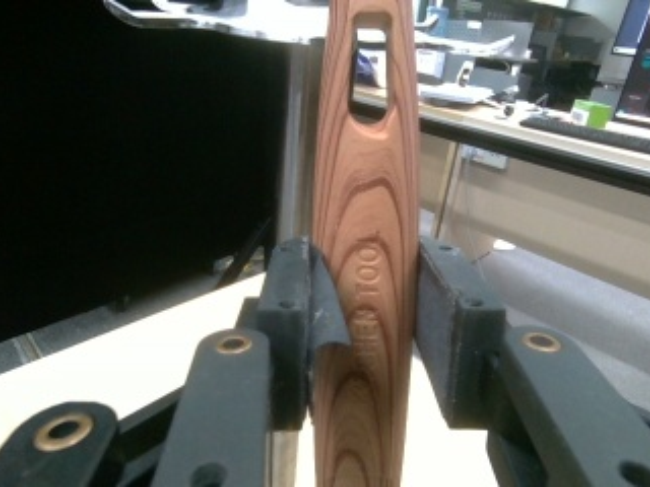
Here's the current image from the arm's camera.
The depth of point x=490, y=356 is 8 cm.
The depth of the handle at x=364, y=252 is 9 cm.
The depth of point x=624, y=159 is 108 cm.
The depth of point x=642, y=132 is 171 cm.
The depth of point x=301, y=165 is 19 cm.
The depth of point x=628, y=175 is 99 cm.
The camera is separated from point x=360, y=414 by 10 cm.
